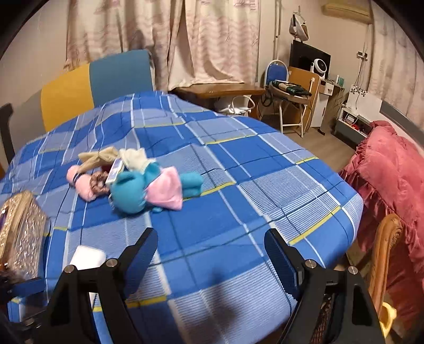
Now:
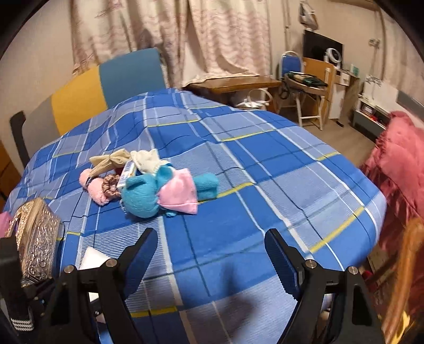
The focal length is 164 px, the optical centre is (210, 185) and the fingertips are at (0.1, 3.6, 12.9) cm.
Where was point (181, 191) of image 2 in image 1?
[168, 187]
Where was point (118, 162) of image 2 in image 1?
[106, 159]
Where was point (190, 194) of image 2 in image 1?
[176, 190]
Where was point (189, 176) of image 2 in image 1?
[175, 174]
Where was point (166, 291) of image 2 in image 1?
[155, 281]
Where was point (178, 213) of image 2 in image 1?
[164, 209]
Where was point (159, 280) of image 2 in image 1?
[147, 270]
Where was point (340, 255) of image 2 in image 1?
[319, 249]
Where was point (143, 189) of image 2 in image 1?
[132, 185]
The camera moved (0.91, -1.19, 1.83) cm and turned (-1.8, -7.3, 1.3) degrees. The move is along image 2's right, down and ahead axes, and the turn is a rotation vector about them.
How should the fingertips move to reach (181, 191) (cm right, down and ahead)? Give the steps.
In image 1: (168, 187)
Lens distortion: small
Corrected for the turn = (168, 187) rotated by (1.8, 7.3, -1.3) degrees = (190, 183)
Parallax in x = 190 - 181 = 9 px, too small to triangulate
Depth ≈ 23.8 cm
Right of the camera = (x - centre x) * depth / focal length = (181 - 210) * 23.8 / 164 = -4.2 cm
Down from the camera = (y - centre y) * depth / focal length = (191 - 185) * 23.8 / 164 = 0.9 cm
From the fingertips = (right, down, depth) - fingertips = (-4.2, 0.9, 23.8) - (0.1, 3.6, 12.9) = (-4.3, -2.7, 10.9) cm
Is that point where the fingertips would close? no
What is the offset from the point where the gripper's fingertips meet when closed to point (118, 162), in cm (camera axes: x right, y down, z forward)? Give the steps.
In image 1: (106, 159)
Lens distortion: too large to triangulate
Depth ≈ 29.3 cm
Right of the camera ≈ -18.8 cm
Down from the camera ≈ -4.6 cm
From the fingertips = (right, down, depth) - fingertips = (-18.8, -4.6, 29.3) - (0.1, 3.6, 12.9) = (-18.9, -8.2, 16.4) cm
Is that point where the fingertips would close? no
